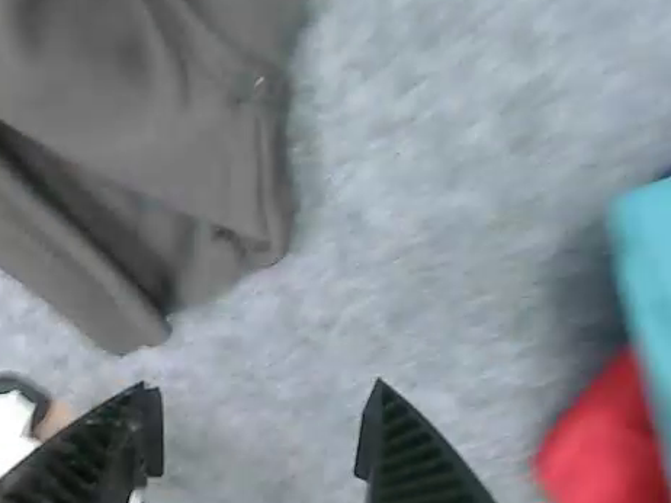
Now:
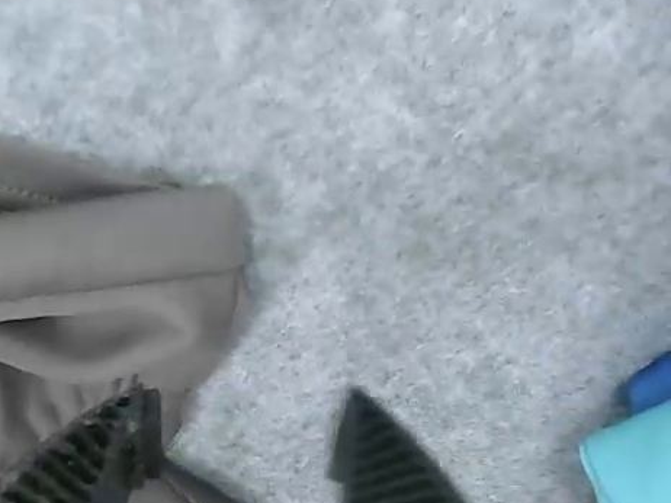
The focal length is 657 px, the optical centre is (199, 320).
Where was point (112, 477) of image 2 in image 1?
on the gripper
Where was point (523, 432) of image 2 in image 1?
[528, 219]
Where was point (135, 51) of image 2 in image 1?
out of view
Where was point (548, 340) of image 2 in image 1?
[598, 90]
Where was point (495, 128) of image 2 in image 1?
out of view
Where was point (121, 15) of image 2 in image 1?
out of view
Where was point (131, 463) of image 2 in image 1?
on the gripper
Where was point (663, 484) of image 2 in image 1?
out of view
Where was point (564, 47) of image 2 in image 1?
out of view
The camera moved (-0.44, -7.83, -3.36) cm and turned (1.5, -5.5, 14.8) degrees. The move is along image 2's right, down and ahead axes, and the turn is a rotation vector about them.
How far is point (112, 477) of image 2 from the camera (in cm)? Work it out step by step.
Same point in image 1: it moves with the camera, so can't triangulate
Estimated depth ≈ 10.9 cm
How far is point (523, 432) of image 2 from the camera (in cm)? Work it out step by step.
Same point in image 1: (528, 219)
Lens distortion: small
Corrected for the turn = (528, 219) rotated by (-1.5, 5.5, -14.8) degrees = (571, 139)
Parallax in y = 139 − 432 = -293 px
Pixels from centre = 139 − 320 = -181 px
Depth = (focal length × move down − pixels from centre × move ahead) / parallax = (657 × (-7.83) − (-181) × (-3.36)) / (-293) = (-5144.31 − 608.16) / (-293) = -5752.47 / (-293) = 19.6 cm
